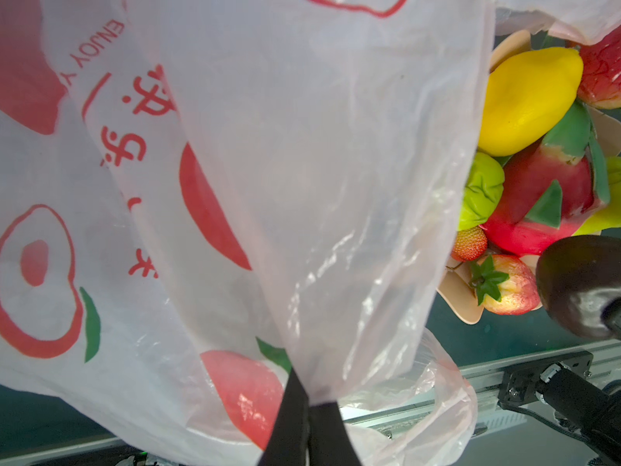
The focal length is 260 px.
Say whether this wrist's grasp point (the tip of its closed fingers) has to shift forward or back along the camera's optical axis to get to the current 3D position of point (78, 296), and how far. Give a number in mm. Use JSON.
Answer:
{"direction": "forward", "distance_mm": 29}

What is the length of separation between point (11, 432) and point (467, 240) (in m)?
0.445

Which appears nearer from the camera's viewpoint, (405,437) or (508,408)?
(405,437)

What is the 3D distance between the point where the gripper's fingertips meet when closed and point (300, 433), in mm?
28

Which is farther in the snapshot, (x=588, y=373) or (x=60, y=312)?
(x=588, y=373)

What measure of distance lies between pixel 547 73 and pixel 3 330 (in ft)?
1.187

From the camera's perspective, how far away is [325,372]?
3.18 inches

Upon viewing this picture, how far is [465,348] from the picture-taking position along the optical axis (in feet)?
1.235

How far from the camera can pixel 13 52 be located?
11.2 cm

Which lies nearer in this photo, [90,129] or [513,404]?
[90,129]

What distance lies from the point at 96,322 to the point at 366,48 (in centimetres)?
15.4

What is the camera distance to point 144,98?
107 mm

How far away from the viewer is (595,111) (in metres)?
0.245

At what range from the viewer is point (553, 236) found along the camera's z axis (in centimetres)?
24.1

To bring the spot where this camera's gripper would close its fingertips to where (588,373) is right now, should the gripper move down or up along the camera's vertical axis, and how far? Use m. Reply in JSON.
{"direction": "down", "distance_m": 0.189}

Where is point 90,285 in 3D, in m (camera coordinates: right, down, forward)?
(-0.107, 0.024, 0.123)

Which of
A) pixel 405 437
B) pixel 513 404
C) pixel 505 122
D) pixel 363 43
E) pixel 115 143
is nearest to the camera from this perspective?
pixel 363 43

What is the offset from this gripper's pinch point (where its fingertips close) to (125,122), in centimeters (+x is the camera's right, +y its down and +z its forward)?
(-7.5, -9.4, 1.3)

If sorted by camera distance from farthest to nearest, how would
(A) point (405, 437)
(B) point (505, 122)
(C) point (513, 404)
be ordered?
1. (C) point (513, 404)
2. (B) point (505, 122)
3. (A) point (405, 437)

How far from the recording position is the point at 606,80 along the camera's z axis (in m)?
0.196

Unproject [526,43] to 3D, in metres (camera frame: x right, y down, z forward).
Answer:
(0.167, -0.137, 0.204)

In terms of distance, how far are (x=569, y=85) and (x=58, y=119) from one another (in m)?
0.326

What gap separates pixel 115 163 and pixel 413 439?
0.676 feet

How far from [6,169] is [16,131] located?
0.057 feet

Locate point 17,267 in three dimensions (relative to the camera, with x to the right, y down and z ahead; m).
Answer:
(-0.142, 0.016, 0.122)

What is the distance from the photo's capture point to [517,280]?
0.847 ft

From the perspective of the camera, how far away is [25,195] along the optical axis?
12.1 centimetres
